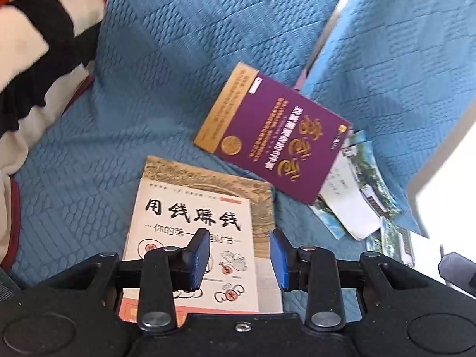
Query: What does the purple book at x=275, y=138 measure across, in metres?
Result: about 0.150 m
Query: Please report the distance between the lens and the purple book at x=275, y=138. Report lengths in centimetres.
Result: about 45.8 cm
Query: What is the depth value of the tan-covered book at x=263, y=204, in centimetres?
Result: about 41.4 cm
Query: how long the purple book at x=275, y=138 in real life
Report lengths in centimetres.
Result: about 21.4 cm
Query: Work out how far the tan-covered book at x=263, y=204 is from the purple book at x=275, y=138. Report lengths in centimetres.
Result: about 11.0 cm
